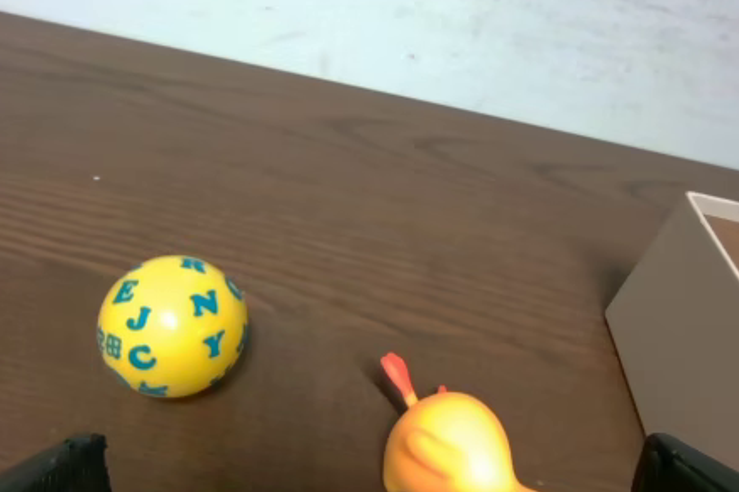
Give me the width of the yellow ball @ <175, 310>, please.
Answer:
6.2 centimetres
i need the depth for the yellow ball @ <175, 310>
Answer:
22.9 centimetres
